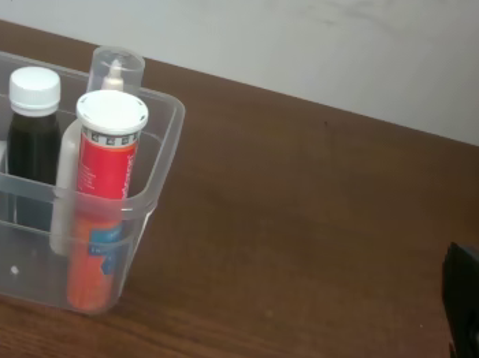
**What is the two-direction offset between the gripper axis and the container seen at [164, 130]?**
Left by 2.3 centimeters and down by 7.1 centimeters.

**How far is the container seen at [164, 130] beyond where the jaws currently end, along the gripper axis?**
Approximately 21.2 centimeters.

